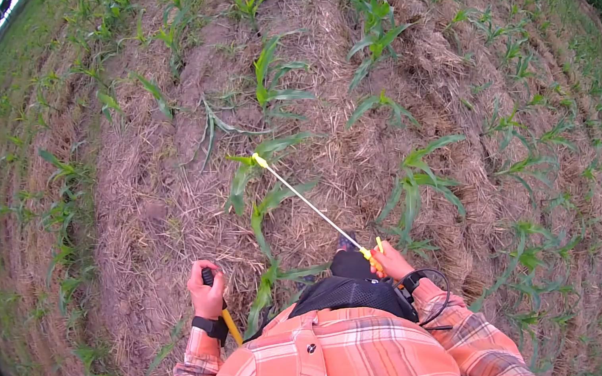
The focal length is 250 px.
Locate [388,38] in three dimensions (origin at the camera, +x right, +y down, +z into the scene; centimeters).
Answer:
(43.3, -75.9, 101.2)

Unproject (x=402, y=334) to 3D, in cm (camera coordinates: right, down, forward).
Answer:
(11.4, 17.4, 23.0)

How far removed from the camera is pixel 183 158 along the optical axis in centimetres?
125.1

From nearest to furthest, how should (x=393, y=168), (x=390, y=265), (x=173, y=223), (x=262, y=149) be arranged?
(x=390, y=265), (x=262, y=149), (x=173, y=223), (x=393, y=168)

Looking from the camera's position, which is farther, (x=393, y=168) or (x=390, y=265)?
(x=393, y=168)

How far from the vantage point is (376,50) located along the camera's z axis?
3.506 feet

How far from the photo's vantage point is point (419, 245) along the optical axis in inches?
42.62

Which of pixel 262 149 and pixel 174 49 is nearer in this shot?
pixel 262 149

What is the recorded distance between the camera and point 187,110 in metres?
1.279

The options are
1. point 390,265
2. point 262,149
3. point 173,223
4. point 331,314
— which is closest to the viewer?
point 331,314

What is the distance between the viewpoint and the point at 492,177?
4.216ft

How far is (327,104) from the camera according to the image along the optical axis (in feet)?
4.572

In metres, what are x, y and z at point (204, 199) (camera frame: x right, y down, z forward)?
(-0.504, 0.062, 1.204)

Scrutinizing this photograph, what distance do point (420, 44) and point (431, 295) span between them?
5.189 ft

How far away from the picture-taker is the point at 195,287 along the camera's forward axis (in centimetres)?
39.0

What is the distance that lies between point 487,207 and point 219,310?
4.986ft

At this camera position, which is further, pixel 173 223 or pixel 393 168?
pixel 393 168

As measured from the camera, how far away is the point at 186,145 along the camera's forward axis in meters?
1.258

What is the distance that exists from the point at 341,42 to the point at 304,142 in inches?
30.47

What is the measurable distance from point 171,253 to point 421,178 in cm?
131.1

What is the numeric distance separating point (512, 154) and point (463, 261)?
982 millimetres

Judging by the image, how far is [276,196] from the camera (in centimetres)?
101.3

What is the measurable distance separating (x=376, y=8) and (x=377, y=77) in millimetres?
474
